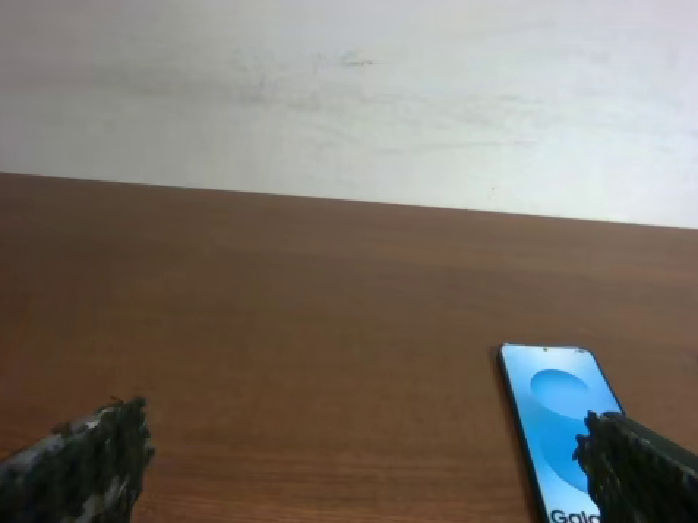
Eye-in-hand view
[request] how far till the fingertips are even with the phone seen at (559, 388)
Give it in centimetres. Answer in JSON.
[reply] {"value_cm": 19.6}
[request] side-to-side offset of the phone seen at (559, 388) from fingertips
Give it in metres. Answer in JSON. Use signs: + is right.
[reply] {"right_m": 0.134}
